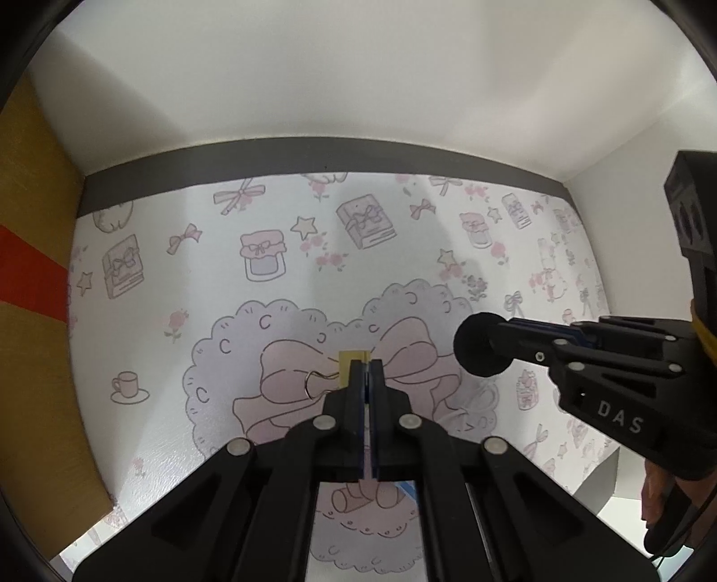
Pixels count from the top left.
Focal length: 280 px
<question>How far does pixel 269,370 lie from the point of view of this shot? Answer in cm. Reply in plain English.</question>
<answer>Relative to the camera, pixel 269,370 sits at a depth of 15.0 centimetres.</answer>
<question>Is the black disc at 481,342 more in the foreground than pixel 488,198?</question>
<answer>yes</answer>
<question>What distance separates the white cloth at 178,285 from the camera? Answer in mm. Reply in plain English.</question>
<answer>The z-distance from the camera to the white cloth at 178,285 is 144 millimetres.</answer>
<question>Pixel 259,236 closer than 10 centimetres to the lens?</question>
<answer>no</answer>
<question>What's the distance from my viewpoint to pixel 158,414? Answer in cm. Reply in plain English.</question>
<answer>The camera sees pixel 158,414 at a depth of 12.0 centimetres.</answer>
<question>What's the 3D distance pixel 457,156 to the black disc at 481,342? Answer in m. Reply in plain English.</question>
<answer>In the real scene, pixel 457,156 and the black disc at 481,342 are separated by 0.200 metres, point to point.</answer>
